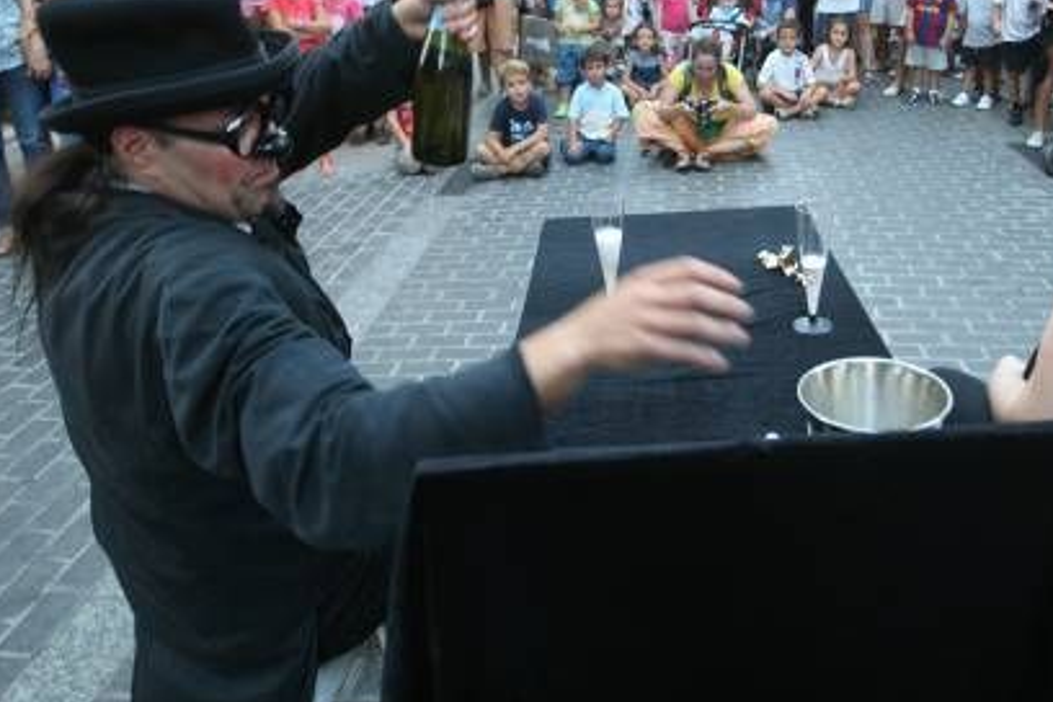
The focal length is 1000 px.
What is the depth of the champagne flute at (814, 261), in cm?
271.3
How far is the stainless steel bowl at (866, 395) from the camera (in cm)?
206.1
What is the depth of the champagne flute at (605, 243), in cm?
280.3
